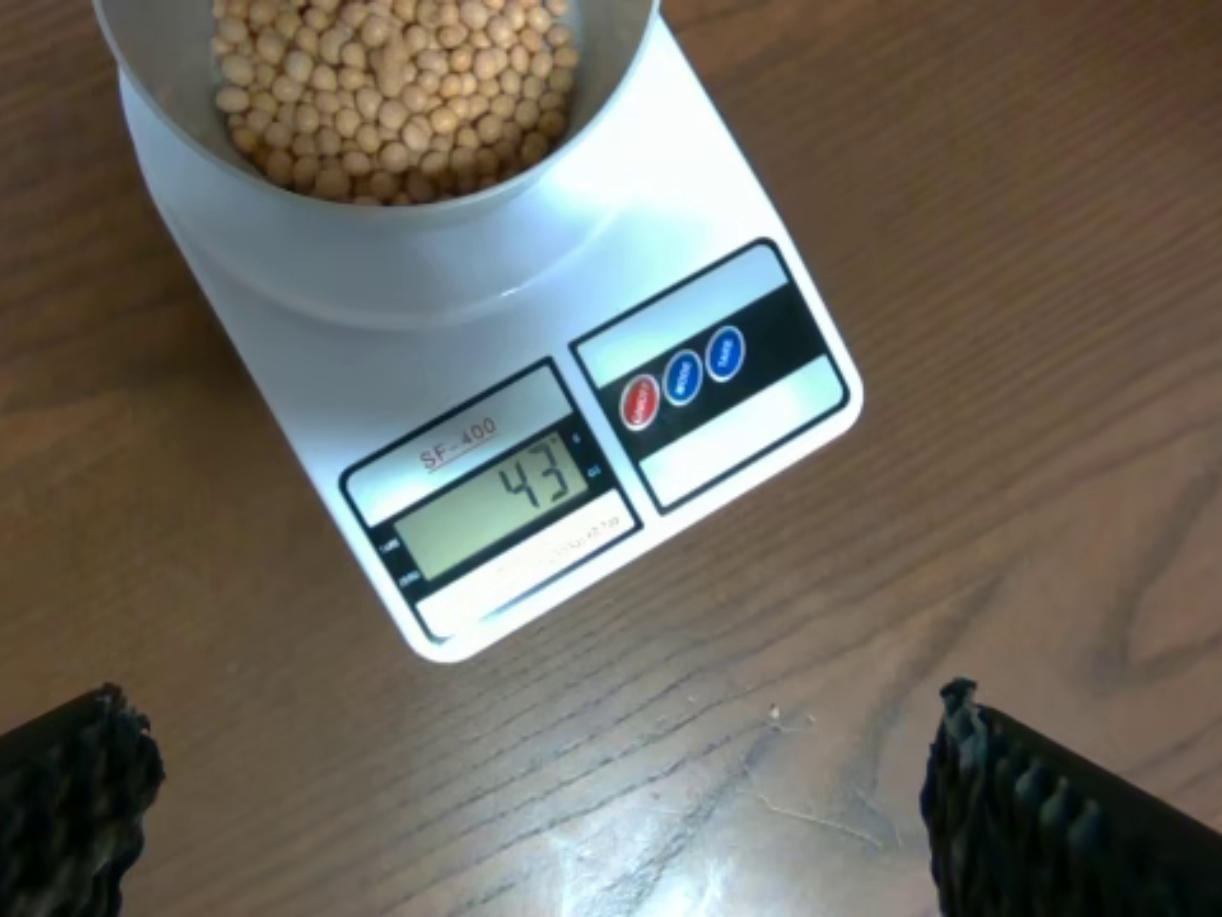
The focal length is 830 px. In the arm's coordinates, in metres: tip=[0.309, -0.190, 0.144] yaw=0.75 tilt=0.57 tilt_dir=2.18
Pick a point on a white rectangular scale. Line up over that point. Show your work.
White rectangular scale: at (487, 383)
Going straight down, the gripper lands at: (496, 635)
Offset right in the image ≈ -0.004 m
Offset up in the image ≈ 0.069 m
Image right, in the arm's axes = (cos(yaw), sin(yaw)) = (cos(0.75), sin(0.75)) = (0.732, 0.682)
Image up, in the arm's axes = (-sin(yaw), cos(yaw)) = (-0.682, 0.732)
Move = offset right × image right + offset up × image up = -0.004 × (0.732, 0.682) + 0.069 × (-0.682, 0.732) = (-0.050, 0.048) m
Goal = tip + move = (0.309, -0.190) + (-0.050, 0.048) = (0.259, -0.142) m
Length of the move = √((-0.050)² + 0.048²) = 0.069 m
Lined up already (within 0.02 m)? 0.069 ≥ 0.02, so no
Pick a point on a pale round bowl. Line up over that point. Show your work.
Pale round bowl: at (393, 235)
Going straight down, the gripper lands at: (496, 635)
Offset right in the image ≈ -0.028 m
Offset up in the image ≈ 0.096 m
Image right, in the arm's axes = (cos(yaw), sin(yaw)) = (cos(0.75), sin(0.75)) = (0.732, 0.682)
Image up, in the arm's axes = (-sin(yaw), cos(yaw)) = (-0.682, 0.732)
Move = offset right × image right + offset up × image up = -0.028 × (0.732, 0.682) + 0.096 × (-0.682, 0.732) = (-0.086, 0.051) m
Goal = tip + move = (0.309, -0.190) + (-0.086, 0.051) = (0.223, -0.139) m
Length of the move = √((-0.086)² + 0.051²) = 0.100 m
Lined up already (within 0.02 m)? 0.100 ≥ 0.02, so no
